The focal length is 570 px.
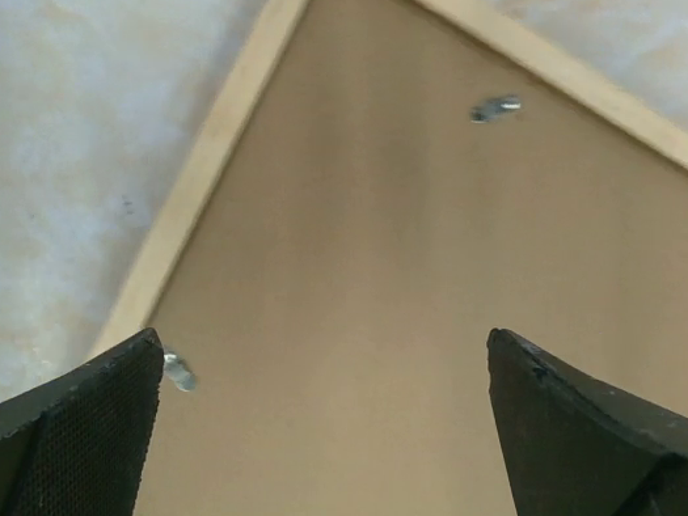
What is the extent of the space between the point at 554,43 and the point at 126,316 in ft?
0.775

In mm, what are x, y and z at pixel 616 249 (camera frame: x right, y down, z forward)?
(137, -4, 290)

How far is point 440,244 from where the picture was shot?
26.9 centimetres

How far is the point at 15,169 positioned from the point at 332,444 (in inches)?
7.57

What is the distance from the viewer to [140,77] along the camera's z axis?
0.798 ft

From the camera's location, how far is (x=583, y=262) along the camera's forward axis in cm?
28.7

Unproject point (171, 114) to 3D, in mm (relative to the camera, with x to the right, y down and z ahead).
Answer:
(-76, -63, 247)

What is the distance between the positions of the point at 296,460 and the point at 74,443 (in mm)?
196

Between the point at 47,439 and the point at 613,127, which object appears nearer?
the point at 47,439

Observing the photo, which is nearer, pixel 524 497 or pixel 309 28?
pixel 524 497

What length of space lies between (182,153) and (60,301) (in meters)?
0.086

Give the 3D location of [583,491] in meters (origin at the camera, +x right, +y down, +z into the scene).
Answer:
(0.040, 0.040, 0.095)

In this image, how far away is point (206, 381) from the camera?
26.2 centimetres

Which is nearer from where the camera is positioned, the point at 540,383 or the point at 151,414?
the point at 540,383

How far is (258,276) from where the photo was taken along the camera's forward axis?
0.842 feet

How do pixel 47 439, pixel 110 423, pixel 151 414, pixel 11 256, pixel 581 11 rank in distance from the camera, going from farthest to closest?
pixel 581 11
pixel 11 256
pixel 151 414
pixel 110 423
pixel 47 439

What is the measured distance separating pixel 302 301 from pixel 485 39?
14.8cm

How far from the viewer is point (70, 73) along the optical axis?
0.239 metres

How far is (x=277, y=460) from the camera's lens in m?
0.273

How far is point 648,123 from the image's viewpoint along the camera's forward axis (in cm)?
28.4

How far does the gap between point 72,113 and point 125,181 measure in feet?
0.118

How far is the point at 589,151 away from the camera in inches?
11.06

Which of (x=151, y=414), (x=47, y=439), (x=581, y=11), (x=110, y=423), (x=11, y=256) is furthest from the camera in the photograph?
(x=581, y=11)
